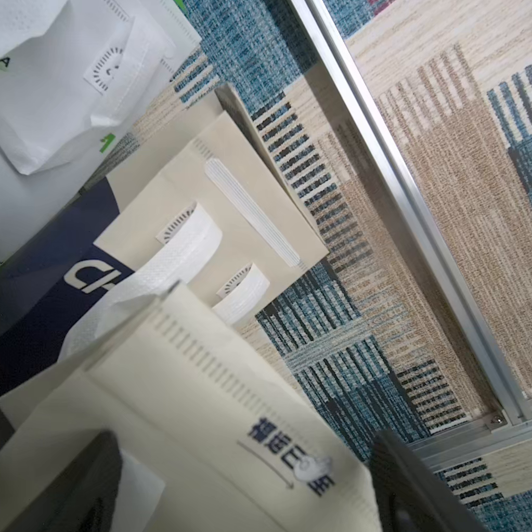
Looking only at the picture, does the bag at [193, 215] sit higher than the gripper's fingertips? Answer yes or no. Yes.
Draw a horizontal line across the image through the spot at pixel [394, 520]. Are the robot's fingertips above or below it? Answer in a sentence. In the image, the robot's fingertips are above the spot at pixel [394, 520].
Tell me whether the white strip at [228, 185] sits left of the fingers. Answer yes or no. yes
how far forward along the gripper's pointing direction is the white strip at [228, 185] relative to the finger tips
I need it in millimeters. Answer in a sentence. The axial distance from the jaws to the white strip at [228, 185] is 125 millimeters.
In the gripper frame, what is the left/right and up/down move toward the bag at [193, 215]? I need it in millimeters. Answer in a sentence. In the gripper frame, pointing the fingers straight at the bag at [193, 215] calls for a shift of 28 millimeters to the left and 25 millimeters up.
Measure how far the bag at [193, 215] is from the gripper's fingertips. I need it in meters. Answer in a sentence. Measured at the fingertips, my distance to the bag at [193, 215] is 0.114 meters.
